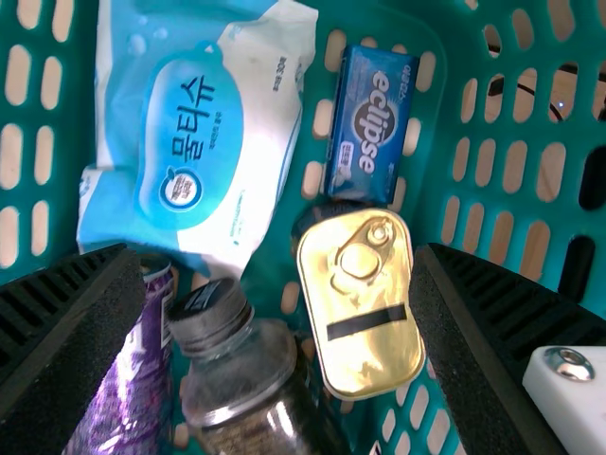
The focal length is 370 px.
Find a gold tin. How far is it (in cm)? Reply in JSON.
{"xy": [354, 256], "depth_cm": 18.0}
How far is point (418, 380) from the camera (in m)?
0.207
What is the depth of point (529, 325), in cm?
7.9
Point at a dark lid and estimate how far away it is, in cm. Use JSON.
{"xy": [213, 312], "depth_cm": 17.2}
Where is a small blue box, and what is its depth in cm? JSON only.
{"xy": [375, 87], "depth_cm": 18.8}
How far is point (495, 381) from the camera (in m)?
0.067
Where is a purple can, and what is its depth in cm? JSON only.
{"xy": [125, 421], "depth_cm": 17.9}
